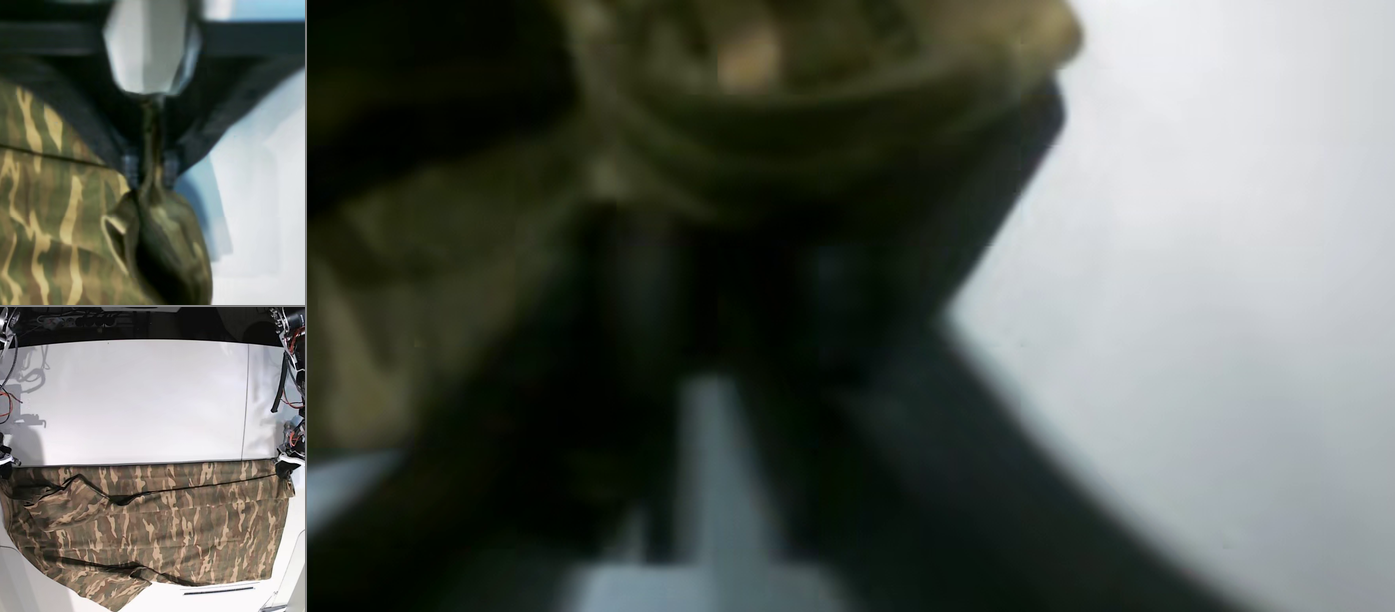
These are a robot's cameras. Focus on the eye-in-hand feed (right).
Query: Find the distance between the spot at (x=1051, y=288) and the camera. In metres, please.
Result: 0.12 m.
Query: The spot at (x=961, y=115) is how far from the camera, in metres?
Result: 0.12 m.
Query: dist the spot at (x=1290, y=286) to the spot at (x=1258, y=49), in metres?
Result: 0.03 m.
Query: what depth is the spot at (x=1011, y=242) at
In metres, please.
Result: 0.12 m.
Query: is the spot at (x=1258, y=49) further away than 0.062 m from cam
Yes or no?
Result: Yes.
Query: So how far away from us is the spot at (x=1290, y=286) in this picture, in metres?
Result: 0.12 m.
